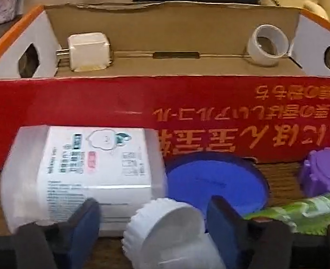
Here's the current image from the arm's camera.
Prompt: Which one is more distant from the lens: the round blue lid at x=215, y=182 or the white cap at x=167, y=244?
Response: the round blue lid

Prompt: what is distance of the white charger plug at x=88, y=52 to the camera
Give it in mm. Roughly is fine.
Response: roughly 377 mm

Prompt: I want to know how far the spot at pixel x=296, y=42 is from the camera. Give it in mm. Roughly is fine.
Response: roughly 427 mm

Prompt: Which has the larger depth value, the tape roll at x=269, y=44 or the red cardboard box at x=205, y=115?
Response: the tape roll

